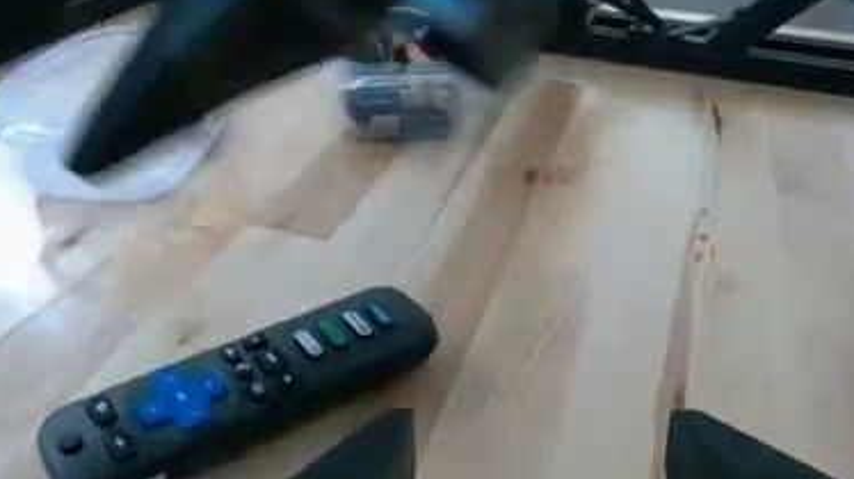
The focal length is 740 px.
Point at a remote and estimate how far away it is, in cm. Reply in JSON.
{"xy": [240, 386], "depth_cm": 25.3}
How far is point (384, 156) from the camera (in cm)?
43.8
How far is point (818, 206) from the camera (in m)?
0.41
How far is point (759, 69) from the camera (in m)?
0.56
